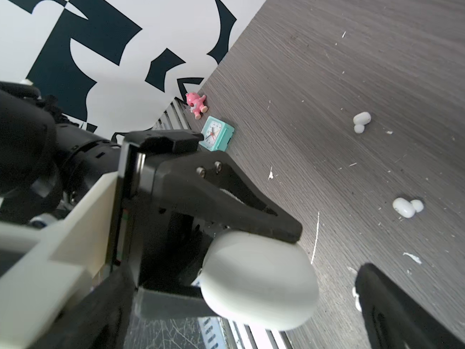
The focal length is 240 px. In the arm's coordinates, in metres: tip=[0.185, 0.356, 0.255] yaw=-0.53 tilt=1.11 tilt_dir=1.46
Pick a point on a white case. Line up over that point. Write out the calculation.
White case: at (264, 287)
Where the gripper would land: (268, 276)
Offset right in the picture ≈ -0.003 m
Offset up in the picture ≈ -0.004 m
Picture right, in the arm's axes = (cos(yaw), sin(yaw)) = (cos(-0.53), sin(-0.53)) = (0.863, -0.506)
Picture up, in the arm's axes = (-sin(yaw), cos(yaw)) = (0.506, 0.863)
Move = offset right × picture right + offset up × picture up = -0.003 × (0.863, -0.506) + (-0.004) × (0.506, 0.863) = (-0.005, -0.002) m
Goal = tip + move = (0.185, 0.356) + (-0.005, -0.002) = (0.180, 0.354) m
Distance to move = √((-0.005)² + (-0.002)²) = 0.005 m
Already lined up (within 0.02 m)? 0.005 < 0.02, so yes
